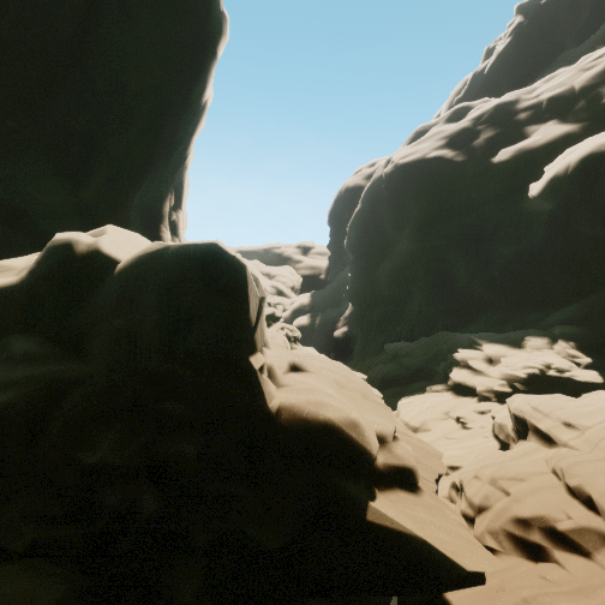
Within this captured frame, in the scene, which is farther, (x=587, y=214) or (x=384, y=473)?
(x=587, y=214)

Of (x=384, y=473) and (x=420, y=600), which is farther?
(x=420, y=600)

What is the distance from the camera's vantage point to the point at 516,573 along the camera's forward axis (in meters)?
9.23

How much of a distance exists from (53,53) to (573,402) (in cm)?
2446

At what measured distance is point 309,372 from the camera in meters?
6.92

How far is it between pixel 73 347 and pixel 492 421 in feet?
62.7

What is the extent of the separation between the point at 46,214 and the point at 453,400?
24664 mm

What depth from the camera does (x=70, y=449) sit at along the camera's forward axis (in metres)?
4.74

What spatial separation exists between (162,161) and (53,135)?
7.16 metres

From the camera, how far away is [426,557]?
4420 mm

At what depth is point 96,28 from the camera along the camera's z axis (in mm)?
16424

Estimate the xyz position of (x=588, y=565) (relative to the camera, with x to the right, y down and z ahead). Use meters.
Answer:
(6.20, 5.77, 8.61)

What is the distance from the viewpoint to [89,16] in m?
15.9

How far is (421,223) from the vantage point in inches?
1695

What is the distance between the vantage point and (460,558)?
15.0ft

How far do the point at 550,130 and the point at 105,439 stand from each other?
43.5 meters

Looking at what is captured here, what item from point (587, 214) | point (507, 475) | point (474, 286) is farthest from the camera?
point (474, 286)

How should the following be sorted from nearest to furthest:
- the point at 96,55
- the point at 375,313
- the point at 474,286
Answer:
the point at 96,55, the point at 474,286, the point at 375,313

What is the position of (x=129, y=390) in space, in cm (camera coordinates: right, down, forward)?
(-253, 129, 535)

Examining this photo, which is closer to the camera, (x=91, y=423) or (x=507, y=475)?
(x=91, y=423)

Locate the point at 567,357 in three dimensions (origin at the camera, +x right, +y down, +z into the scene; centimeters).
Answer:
(1422, 304, 2181)

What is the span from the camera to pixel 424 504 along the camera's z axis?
5.52 meters

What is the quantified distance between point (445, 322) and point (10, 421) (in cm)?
3678
